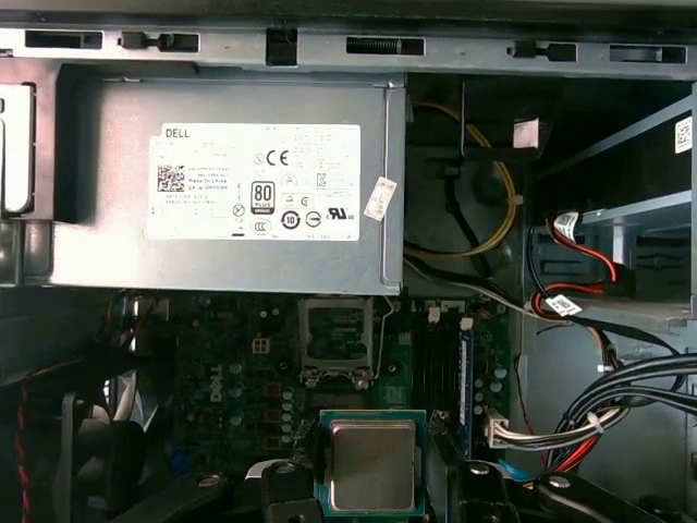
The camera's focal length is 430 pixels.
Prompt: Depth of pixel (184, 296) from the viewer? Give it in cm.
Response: 30 cm.

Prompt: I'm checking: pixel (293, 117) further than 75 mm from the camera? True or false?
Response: True.

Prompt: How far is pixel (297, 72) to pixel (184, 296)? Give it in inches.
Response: 8 in.

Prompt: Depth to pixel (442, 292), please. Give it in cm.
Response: 30 cm.

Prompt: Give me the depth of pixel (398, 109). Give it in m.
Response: 0.16 m.

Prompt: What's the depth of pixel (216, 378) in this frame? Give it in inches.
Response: 12 in.

